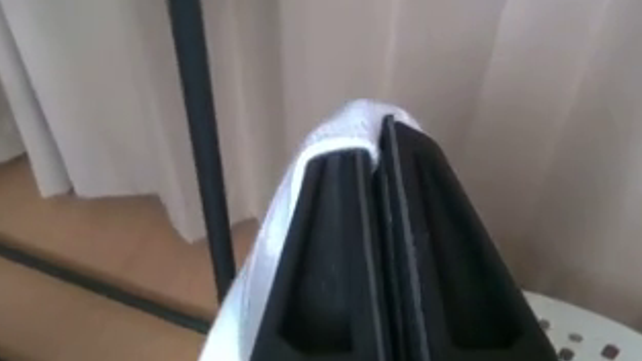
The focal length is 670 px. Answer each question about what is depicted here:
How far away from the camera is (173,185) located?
0.96 m

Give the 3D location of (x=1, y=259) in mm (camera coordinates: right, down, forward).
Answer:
(-508, 125, 1052)

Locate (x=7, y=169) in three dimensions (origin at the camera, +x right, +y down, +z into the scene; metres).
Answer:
(-0.560, -0.020, 1.180)

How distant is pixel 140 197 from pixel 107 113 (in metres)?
0.21

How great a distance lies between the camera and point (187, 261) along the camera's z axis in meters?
1.06

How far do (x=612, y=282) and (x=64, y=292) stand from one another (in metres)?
0.77

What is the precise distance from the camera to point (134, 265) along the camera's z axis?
1.05 meters

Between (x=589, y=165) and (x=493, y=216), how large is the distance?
6.07 inches

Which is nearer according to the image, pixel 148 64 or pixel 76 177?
pixel 148 64

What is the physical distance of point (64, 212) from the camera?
3.664ft

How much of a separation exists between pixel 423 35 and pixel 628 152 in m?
0.24

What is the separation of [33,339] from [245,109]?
0.46m

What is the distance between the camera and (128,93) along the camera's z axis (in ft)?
3.12

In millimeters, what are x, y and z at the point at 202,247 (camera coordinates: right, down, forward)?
(-194, 107, 1078)

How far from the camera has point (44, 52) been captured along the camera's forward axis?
34.82 inches

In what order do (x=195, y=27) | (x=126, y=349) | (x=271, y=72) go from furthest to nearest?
1. (x=126, y=349)
2. (x=271, y=72)
3. (x=195, y=27)

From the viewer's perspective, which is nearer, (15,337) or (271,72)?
(271,72)

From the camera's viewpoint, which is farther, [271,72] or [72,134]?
[72,134]

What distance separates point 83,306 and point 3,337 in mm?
116

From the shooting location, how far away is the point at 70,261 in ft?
3.44

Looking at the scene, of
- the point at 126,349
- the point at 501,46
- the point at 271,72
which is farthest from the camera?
the point at 126,349

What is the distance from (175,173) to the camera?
3.086 ft

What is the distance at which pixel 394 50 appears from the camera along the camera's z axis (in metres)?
0.76
